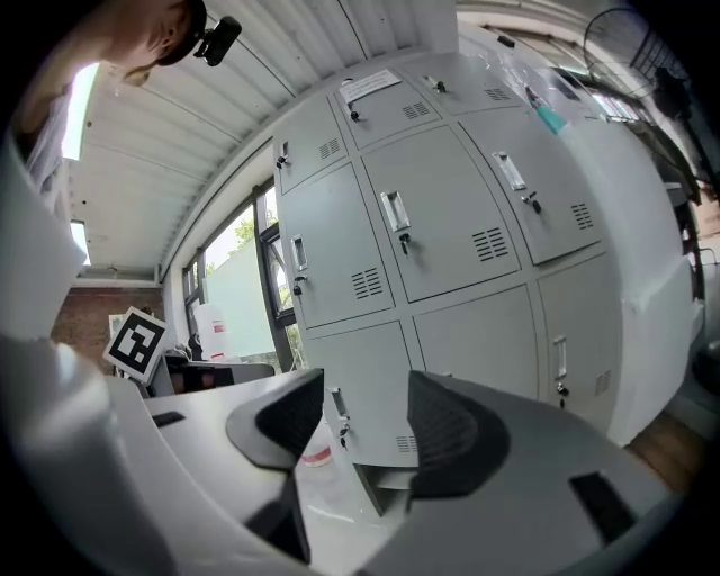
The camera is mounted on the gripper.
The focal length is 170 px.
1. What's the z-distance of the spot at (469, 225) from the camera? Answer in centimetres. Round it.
Maybe 32 cm.
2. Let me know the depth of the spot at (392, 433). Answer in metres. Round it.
It's about 0.38 m away.
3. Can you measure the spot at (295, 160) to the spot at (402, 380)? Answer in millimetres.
Around 763 mm, point to point.
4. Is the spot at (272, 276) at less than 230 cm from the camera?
Yes
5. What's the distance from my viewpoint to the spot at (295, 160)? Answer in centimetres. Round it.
It's 49 cm away.
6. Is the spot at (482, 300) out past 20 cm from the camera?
Yes
